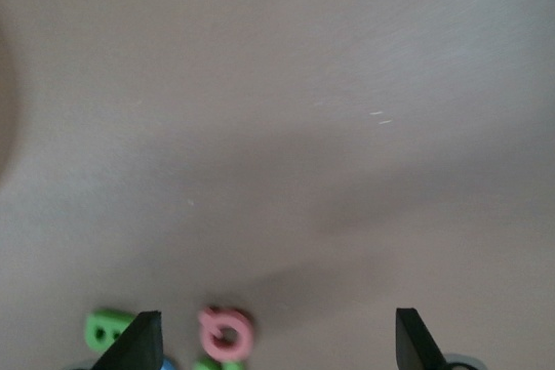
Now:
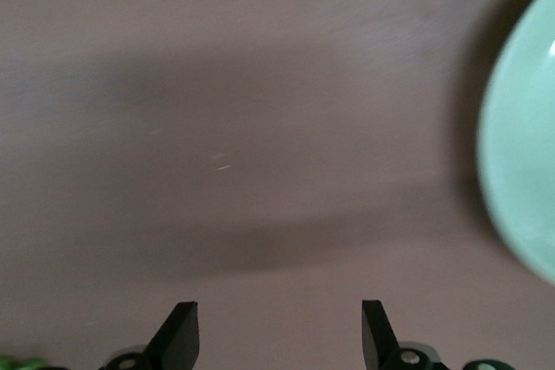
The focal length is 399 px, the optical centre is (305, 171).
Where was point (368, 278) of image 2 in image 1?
[540, 205]
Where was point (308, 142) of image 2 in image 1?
[455, 84]
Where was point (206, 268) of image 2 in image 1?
[381, 228]
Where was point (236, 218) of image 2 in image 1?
[401, 172]
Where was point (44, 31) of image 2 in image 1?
[210, 41]
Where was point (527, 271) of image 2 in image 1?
out of view
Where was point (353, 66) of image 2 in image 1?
[482, 4]
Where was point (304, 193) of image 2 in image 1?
[460, 132]
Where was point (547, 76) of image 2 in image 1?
out of view
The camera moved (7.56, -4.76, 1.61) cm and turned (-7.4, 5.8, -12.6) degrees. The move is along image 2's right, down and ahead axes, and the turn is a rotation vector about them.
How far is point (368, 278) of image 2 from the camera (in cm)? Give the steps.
Same point in image 1: (540, 205)
Lens distortion: small
Corrected for the turn = (540, 205) rotated by (7.4, -5.8, 12.6) degrees = (480, 196)
Shift in x = 480 − 368 = 112 px
Pixels from centre = 480 − 305 = 175 px
Depth = (focal length × move right − pixels from centre × move ahead) ÷ shift = (399 × 7.56 − 175 × 1.61) ÷ 112 = (3016.44 − 281.75) ÷ 112 = 2734.69 ÷ 112 = 24.4 cm
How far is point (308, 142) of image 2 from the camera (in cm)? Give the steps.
Same point in image 1: (455, 84)
Lens distortion: small
Corrected for the turn = (455, 84) rotated by (7.4, -5.8, 12.6) degrees = (435, 64)
Shift in x = 435 − 308 = 127 px
Pixels from centre = 435 − 305 = 130 px
Depth = (focal length × move right − pixels from centre × move ahead) ÷ shift = (399 × 7.56 − 130 × 1.61) ÷ 127 = (3016.44 − 209.3) ÷ 127 = 2807.14 ÷ 127 = 22.1 cm
